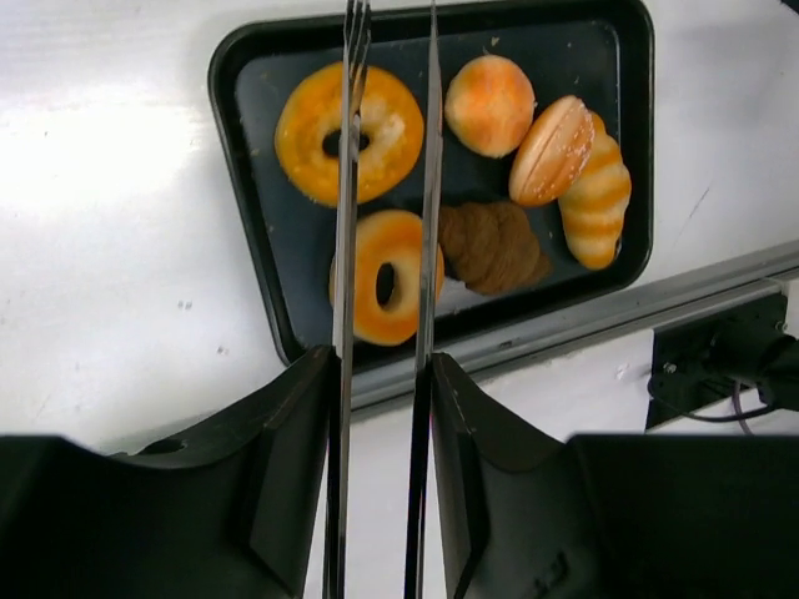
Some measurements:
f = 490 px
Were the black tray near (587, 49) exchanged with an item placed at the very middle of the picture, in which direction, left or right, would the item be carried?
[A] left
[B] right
[B] right
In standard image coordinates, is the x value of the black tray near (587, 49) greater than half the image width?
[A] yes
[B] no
[A] yes
